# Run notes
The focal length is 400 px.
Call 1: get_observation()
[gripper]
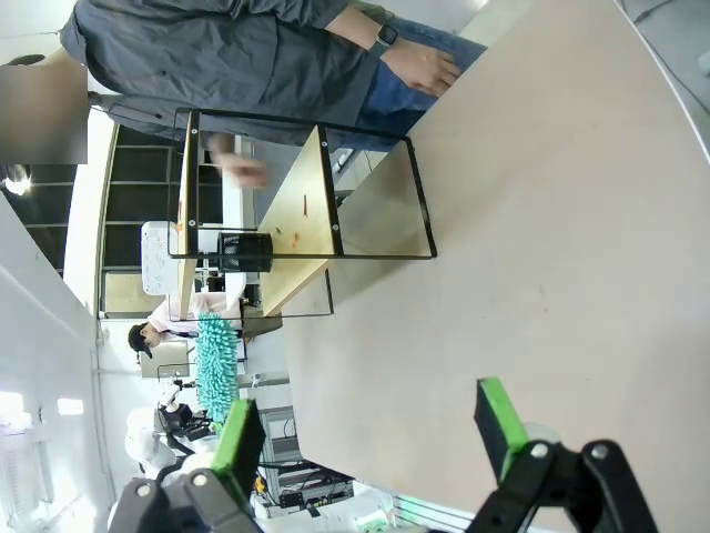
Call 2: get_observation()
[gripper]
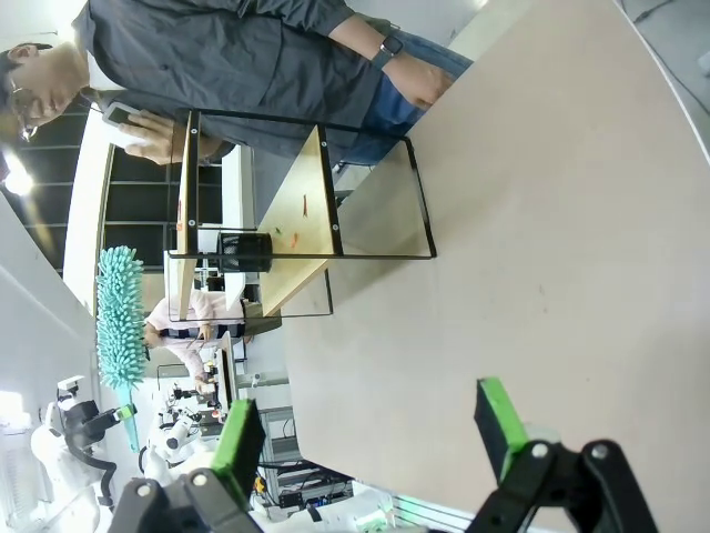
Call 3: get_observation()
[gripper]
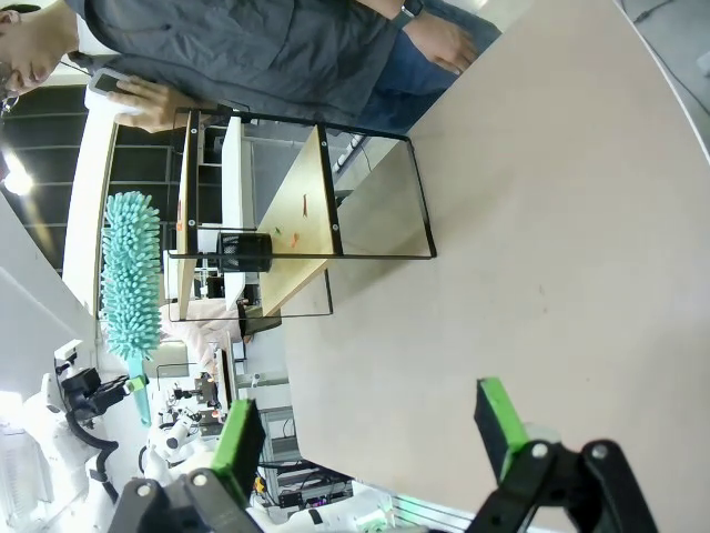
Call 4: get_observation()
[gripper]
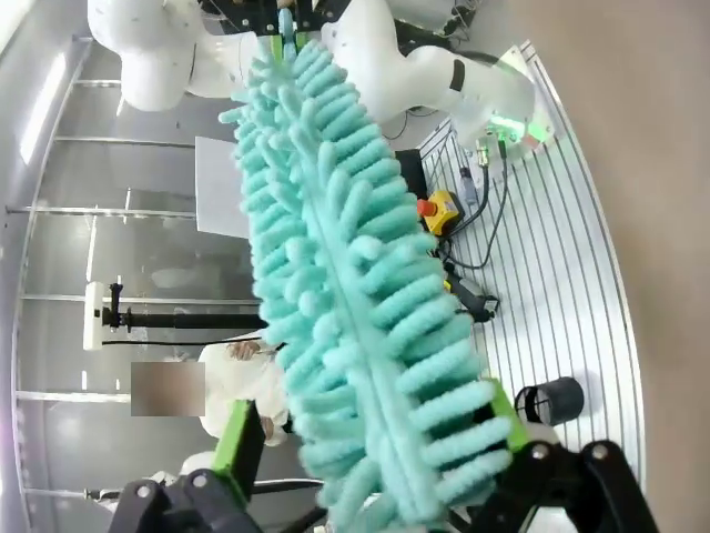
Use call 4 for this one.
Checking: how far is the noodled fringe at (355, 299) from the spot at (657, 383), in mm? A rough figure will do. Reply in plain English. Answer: A straight line from the noodled fringe at (355, 299) to the spot at (657, 383) would be 416 mm long.
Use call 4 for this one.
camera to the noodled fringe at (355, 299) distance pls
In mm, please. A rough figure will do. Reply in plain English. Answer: The distance between the lens and the noodled fringe at (355, 299) is 133 mm.
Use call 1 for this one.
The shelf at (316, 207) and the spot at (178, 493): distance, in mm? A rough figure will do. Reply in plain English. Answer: The straight-line distance between the shelf at (316, 207) and the spot at (178, 493) is 476 mm.
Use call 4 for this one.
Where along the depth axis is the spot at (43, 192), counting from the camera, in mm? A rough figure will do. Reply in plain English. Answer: The camera sees the spot at (43, 192) at a depth of 2291 mm.
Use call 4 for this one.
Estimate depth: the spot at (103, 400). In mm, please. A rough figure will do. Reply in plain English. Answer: Measured from the camera, the spot at (103, 400) is 2125 mm away.
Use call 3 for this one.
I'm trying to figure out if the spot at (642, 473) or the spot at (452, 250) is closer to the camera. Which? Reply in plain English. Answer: Comparing the spot at (642, 473) and the spot at (452, 250), the smaller distance from the camera belongs to the spot at (642, 473).
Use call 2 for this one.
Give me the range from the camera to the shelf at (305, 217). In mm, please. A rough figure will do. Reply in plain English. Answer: From the lens, the shelf at (305, 217) is about 580 mm away.
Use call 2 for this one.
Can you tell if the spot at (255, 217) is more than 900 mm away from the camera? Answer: yes
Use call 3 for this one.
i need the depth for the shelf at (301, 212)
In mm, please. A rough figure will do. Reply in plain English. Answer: The range from the camera to the shelf at (301, 212) is 599 mm.
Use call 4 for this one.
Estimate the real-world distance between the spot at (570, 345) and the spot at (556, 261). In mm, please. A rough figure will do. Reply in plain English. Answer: In the real scene, the spot at (570, 345) and the spot at (556, 261) are separated by 151 mm, point to point.
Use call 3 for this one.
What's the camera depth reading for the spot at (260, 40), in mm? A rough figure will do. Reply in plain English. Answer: Looking through the camera, the spot at (260, 40) is about 567 mm away.
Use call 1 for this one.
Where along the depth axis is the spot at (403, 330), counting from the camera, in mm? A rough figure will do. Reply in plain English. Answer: The camera's distance to the spot at (403, 330) comes out to 650 mm.
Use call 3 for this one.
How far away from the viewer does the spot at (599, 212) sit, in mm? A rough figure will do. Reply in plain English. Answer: The depth at the spot at (599, 212) is 333 mm.
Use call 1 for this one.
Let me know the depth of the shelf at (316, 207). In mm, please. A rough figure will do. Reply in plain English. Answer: The shelf at (316, 207) is at a depth of 543 mm.
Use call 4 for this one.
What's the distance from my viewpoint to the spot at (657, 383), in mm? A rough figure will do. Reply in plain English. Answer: From the lens, the spot at (657, 383) is about 345 mm away.
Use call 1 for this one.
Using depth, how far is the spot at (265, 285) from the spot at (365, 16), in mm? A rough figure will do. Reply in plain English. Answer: The distance separating the spot at (265, 285) and the spot at (365, 16) is roughly 553 mm.
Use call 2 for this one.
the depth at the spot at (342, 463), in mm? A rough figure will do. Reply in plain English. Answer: Looking through the camera, the spot at (342, 463) is about 885 mm away.
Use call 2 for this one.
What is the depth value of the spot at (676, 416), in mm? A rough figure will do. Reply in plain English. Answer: Looking through the camera, the spot at (676, 416) is about 251 mm away.
